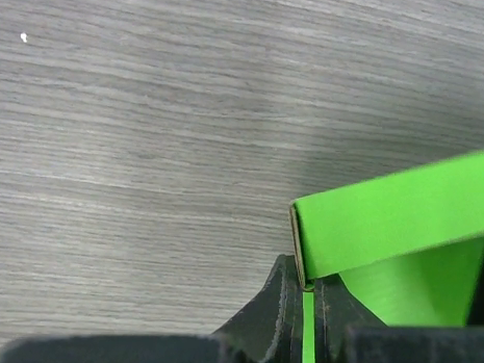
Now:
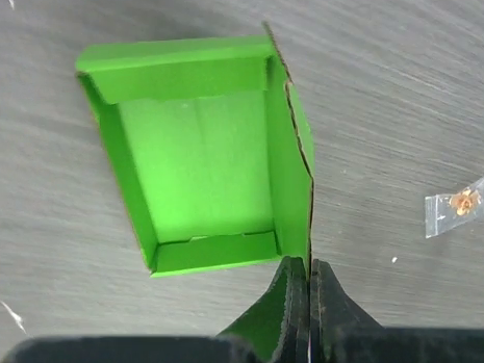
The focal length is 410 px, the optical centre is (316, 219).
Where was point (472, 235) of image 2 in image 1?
out of view
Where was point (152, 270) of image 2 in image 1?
out of view
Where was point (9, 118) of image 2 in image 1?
[29, 179]
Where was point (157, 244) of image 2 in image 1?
hidden
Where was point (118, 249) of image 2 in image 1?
hidden
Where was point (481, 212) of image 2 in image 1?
out of view
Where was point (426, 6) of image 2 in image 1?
out of view
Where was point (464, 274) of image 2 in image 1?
out of view
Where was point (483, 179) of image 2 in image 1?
out of view
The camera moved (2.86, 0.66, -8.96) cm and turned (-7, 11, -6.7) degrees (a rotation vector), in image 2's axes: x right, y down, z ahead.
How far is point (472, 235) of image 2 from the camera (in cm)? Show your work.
In image 1: out of view, so can't triangulate
Estimated depth ≈ 37.7 cm
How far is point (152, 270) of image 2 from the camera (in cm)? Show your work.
In image 1: out of view, so can't triangulate
Estimated depth ≈ 26.0 cm
